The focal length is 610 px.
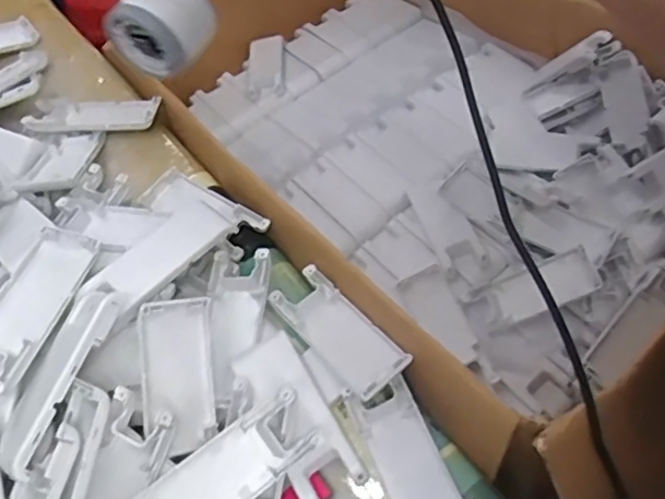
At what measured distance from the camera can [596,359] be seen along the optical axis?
0.436m

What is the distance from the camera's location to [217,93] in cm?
71.3

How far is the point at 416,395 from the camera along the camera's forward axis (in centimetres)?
39.1

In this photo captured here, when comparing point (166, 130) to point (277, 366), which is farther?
point (166, 130)

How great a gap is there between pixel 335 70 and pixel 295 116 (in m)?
0.086

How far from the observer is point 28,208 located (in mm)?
464

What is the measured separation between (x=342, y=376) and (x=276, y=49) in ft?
1.483

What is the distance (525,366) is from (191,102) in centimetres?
47.5

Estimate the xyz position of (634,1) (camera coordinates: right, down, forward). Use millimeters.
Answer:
(144, -118, 267)

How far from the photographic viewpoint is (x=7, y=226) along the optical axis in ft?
1.491

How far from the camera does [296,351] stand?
395 mm

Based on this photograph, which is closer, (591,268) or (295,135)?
(591,268)

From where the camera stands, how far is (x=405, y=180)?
564 millimetres

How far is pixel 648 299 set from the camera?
1.443ft

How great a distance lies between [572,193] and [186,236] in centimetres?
29.7

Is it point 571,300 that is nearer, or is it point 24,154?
point 571,300

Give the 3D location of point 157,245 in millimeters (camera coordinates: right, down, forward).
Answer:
(-111, -4, 420)

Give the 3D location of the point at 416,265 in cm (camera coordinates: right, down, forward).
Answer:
(7.1, 1.3, 50.8)

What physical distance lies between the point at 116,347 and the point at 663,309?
0.378 metres

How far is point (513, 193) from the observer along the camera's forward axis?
19.46 inches

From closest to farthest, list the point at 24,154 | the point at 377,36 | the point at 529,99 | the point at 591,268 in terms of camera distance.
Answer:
the point at 591,268, the point at 24,154, the point at 529,99, the point at 377,36

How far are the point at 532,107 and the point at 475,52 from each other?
112 mm

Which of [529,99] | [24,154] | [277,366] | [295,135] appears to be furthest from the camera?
[295,135]
